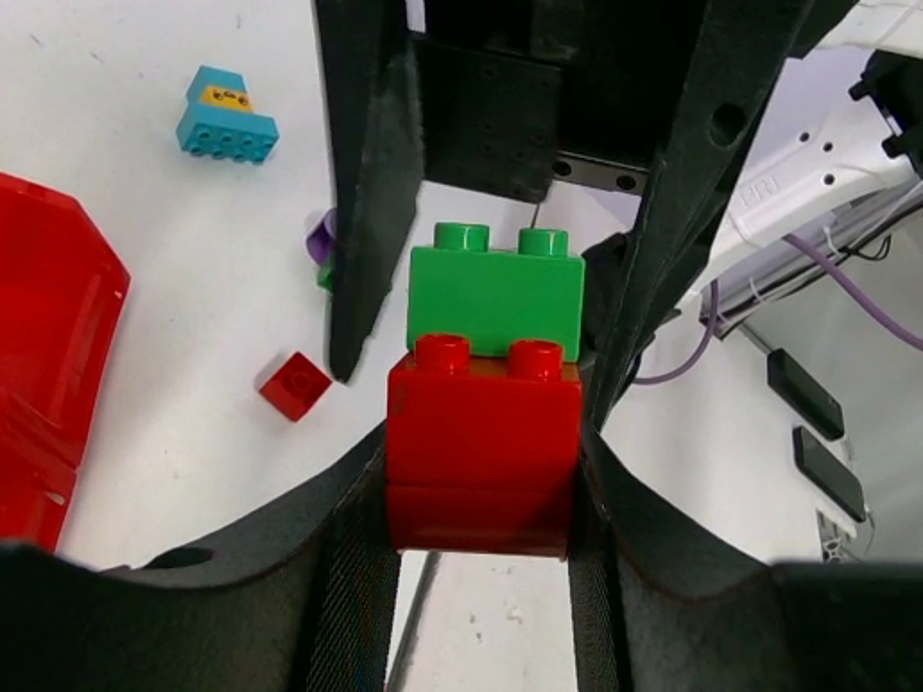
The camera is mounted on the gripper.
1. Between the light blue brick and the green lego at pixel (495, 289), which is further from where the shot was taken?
It's the light blue brick.
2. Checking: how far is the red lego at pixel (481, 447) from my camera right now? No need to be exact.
Somewhere near 4 in.
